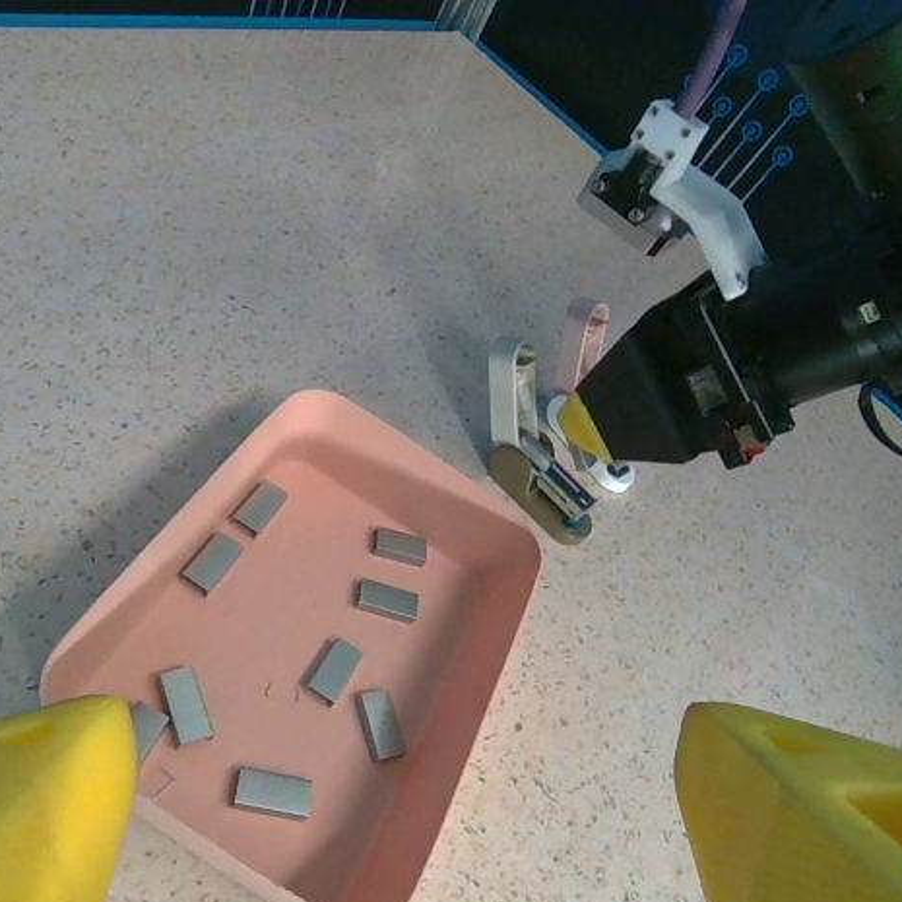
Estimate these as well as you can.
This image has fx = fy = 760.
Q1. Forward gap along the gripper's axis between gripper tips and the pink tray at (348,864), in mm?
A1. about 101 mm

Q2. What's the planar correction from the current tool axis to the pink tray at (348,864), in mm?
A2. 19 mm left, 168 mm down

